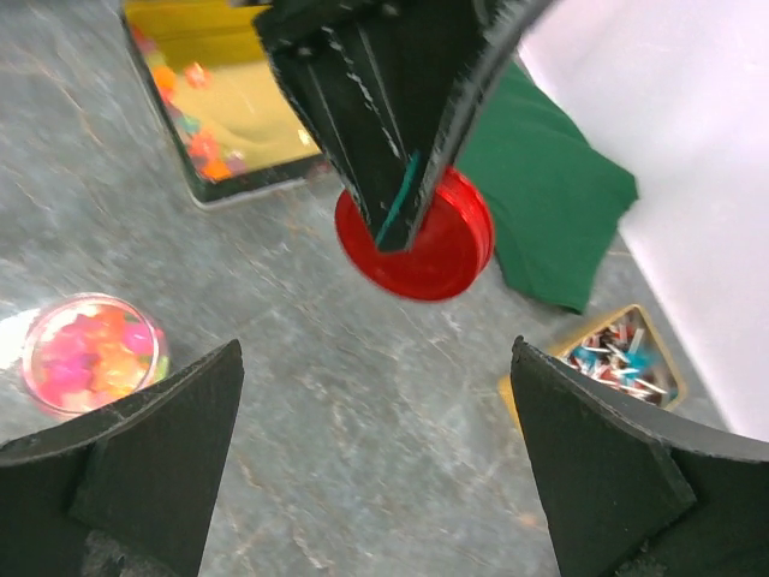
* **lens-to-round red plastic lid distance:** 0.174 metres
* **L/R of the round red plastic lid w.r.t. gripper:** right
